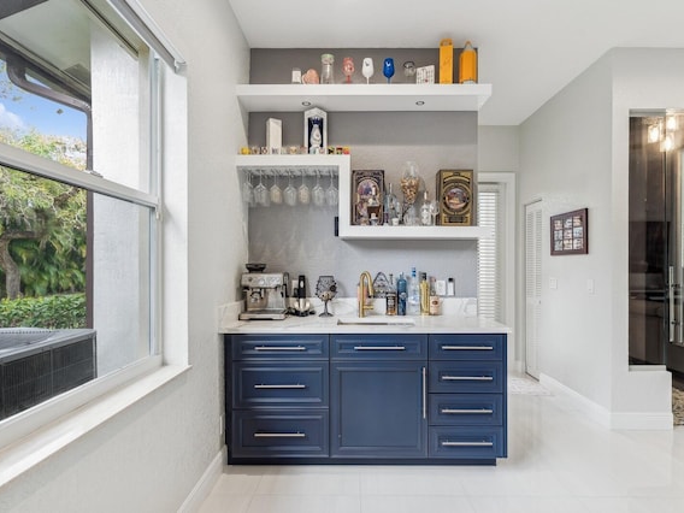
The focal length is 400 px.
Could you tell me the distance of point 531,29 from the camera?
2929 mm

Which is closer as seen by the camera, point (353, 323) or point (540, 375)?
point (353, 323)

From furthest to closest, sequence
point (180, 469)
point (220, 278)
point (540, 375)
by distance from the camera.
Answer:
point (540, 375) → point (220, 278) → point (180, 469)

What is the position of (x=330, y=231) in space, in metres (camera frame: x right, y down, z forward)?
(-0.09, -0.19, 3.13)

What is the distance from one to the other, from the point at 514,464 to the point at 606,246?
188cm

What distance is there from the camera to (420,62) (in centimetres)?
315

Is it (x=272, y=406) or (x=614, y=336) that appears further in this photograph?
(x=614, y=336)

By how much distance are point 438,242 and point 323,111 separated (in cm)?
135

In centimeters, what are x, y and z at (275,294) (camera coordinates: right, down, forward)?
(-50, 28, 301)

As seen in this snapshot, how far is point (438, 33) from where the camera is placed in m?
2.94

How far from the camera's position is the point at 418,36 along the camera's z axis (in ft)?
9.81

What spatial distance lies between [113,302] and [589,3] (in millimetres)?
3314

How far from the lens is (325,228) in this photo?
10.3ft

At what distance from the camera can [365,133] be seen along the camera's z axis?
10.3ft

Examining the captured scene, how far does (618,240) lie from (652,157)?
2.45 ft

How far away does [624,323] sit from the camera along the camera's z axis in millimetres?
3183

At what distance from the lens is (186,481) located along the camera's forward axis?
196 cm

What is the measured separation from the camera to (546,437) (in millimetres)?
3010

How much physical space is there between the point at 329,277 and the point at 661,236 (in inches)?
106

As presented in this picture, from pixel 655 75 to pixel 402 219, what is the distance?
7.70 ft

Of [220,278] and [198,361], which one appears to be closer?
[198,361]

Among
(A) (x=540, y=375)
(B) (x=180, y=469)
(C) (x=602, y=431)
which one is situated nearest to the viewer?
(B) (x=180, y=469)

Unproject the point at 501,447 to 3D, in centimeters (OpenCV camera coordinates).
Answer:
(98, 117, 248)
